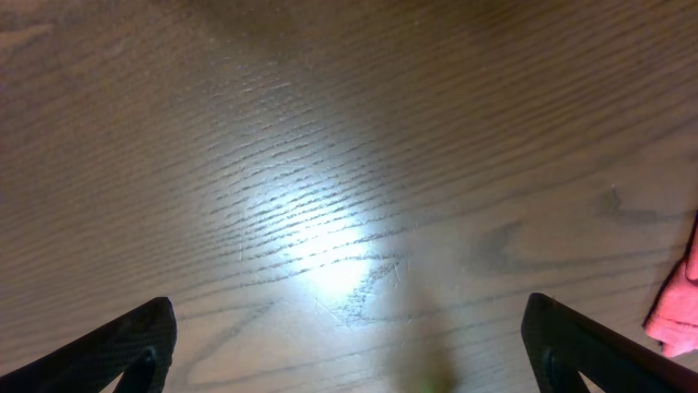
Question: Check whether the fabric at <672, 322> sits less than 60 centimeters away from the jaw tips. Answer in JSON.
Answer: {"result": true}

